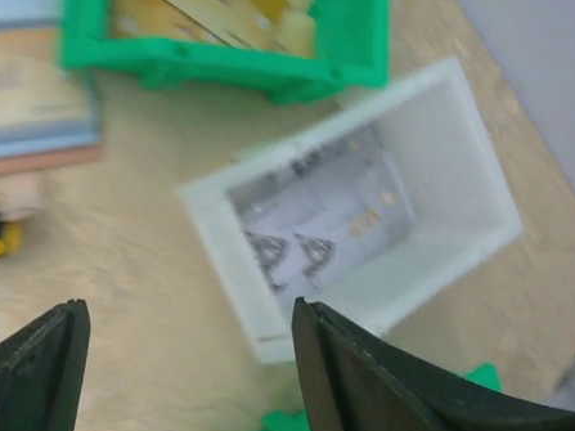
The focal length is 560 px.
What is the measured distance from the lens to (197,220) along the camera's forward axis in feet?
1.055

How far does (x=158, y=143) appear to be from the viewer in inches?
13.50

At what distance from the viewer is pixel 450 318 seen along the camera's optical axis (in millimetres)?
454

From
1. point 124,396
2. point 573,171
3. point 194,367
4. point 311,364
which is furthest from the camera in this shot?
point 573,171

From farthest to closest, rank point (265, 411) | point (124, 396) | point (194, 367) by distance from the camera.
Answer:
point (265, 411) → point (194, 367) → point (124, 396)

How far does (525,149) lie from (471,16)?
0.118 meters

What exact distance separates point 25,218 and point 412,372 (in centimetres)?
27.1

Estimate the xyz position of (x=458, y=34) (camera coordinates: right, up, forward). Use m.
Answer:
(0.131, 0.142, 0.454)

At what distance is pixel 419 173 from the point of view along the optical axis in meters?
0.404

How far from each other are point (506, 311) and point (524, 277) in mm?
33

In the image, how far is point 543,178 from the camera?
1.631ft

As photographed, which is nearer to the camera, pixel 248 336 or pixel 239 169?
pixel 239 169

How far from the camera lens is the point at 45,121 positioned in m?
0.297

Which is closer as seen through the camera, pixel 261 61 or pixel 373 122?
pixel 261 61

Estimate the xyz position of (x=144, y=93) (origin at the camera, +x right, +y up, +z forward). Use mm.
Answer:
(-90, 76, 338)

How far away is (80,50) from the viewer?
0.278m

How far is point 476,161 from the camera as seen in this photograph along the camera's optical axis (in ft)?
1.220

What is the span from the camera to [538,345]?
1.627 feet

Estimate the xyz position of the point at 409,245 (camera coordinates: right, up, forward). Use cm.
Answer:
(8.3, -2.0, 41.0)

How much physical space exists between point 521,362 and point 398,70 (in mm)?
255

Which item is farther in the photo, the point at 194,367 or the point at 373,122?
the point at 373,122

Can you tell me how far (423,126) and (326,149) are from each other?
6.5 centimetres

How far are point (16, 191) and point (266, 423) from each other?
0.218 m
